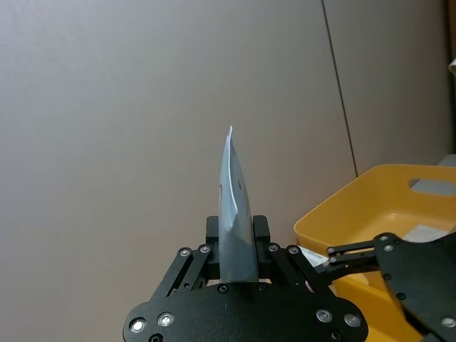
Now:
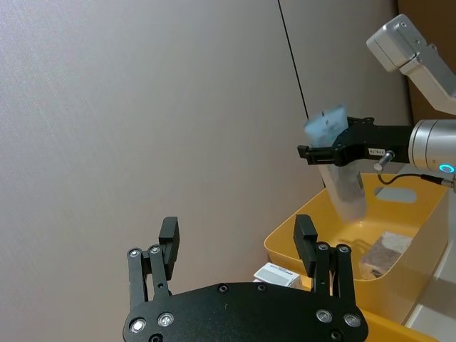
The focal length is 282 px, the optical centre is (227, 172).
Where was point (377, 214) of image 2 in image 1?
[411, 207]
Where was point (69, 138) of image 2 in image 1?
[119, 115]
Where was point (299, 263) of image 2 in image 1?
[329, 248]
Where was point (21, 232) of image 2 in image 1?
[76, 199]
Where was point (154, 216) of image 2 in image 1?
[192, 193]
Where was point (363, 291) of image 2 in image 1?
hidden
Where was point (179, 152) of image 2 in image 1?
[218, 133]
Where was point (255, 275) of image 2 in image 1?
hidden
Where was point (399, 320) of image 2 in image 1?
hidden
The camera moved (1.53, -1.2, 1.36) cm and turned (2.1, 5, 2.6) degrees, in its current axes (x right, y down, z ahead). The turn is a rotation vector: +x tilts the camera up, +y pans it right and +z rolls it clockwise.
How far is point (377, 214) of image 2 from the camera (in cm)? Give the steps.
Same point in image 1: (411, 207)
Lens distortion: small
With the camera's turn undone = (411, 207) rotated by (-2.1, -5, -2.6) degrees = (380, 208)
Disparity in y = 208 - 214 = -6 px, too small to triangulate
Depth ≈ 58.9 cm
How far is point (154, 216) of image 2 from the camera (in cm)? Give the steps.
Same point in image 1: (192, 193)
Lens distortion: small
With the camera's turn undone = (192, 193) rotated by (-2.1, -5, -2.6) degrees = (168, 206)
Disparity in x = 168 - 154 = 14 px
Pixels from centre = 168 - 227 = -59 px
Depth = (focal length × move right - pixels from centre × move ahead) / disparity = (282 × 1.53 - (-59) × 1.36) / 14 = (431.46 - (-80.24)) / 14 = 511.7 / 14 = 36.5 cm
